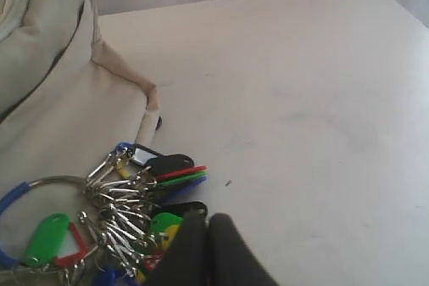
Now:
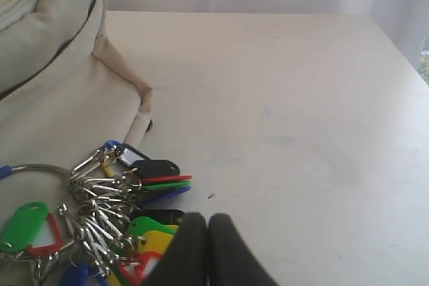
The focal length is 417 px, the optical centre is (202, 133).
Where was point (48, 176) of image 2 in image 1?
[65, 186]
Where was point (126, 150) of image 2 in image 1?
[138, 150]
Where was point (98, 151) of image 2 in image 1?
[110, 155]
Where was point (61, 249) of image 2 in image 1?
[86, 256]
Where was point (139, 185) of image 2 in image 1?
[154, 183]
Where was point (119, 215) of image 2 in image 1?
[139, 215]
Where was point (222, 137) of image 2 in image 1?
[233, 122]
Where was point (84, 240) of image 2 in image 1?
[107, 244]
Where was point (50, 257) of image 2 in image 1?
[75, 265]
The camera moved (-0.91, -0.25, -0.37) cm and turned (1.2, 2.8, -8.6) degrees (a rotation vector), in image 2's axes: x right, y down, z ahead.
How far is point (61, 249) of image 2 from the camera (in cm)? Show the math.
Match in image 1: (86, 256)
Lens distortion: small
With the camera's turn undone = (86, 256) rotated by (-1.2, -2.8, 8.6) degrees = (45, 247)
Parallax in x = 45 - 61 = -16 px
Pixels from centre = 45 - 202 = -157 px
Depth = (focal length * move right - pixels from centre * move ahead) / parallax = (417 * (-0.91) - (-157) * (-0.37)) / (-16) = (-379.47 - 58.09) / (-16) = -437.56 / (-16) = 27.3 cm
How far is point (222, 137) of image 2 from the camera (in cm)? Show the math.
Match in image 1: (233, 122)
Lens distortion: small
With the camera's turn undone = (233, 122) rotated by (-1.2, -2.8, 8.6) degrees = (213, 134)
Parallax in x = 213 - 222 = -9 px, too small to triangulate
Estimated depth ~ 42.8 cm
